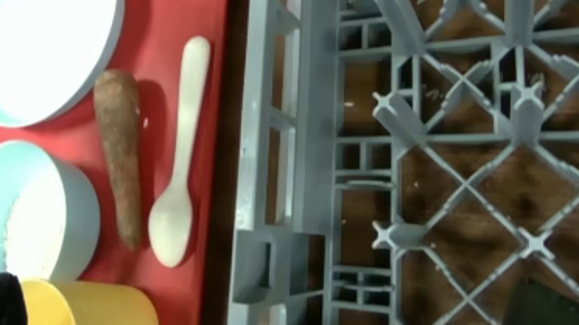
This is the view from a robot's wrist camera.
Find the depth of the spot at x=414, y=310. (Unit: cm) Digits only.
27.5
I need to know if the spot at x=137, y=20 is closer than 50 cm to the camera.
Yes.
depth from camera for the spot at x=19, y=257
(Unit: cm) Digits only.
38.3
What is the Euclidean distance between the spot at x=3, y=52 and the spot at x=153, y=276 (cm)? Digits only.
26.0
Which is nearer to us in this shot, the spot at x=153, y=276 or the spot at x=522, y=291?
spot at x=522, y=291
